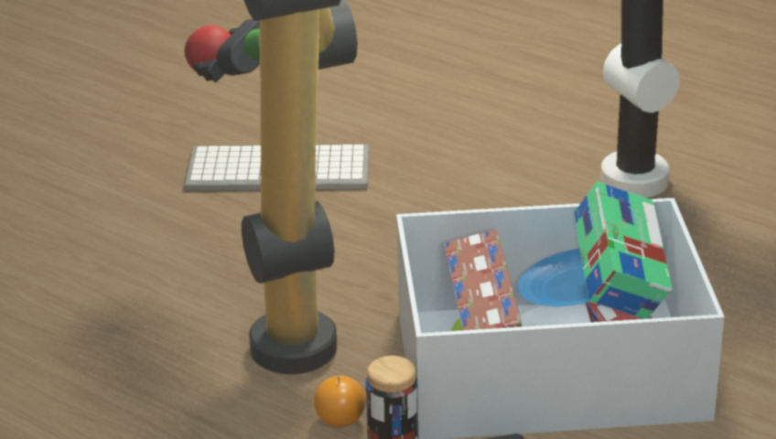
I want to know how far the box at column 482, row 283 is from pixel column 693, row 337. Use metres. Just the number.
0.29
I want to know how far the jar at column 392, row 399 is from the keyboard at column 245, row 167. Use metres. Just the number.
0.79
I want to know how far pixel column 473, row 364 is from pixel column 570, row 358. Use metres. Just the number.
0.13
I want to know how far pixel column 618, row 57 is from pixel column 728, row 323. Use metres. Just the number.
0.49
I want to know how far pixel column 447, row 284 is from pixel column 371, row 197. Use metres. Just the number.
0.36
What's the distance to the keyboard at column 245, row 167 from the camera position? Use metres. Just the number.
2.97
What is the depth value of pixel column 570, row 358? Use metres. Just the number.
2.33
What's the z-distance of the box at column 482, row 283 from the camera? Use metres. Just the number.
2.43
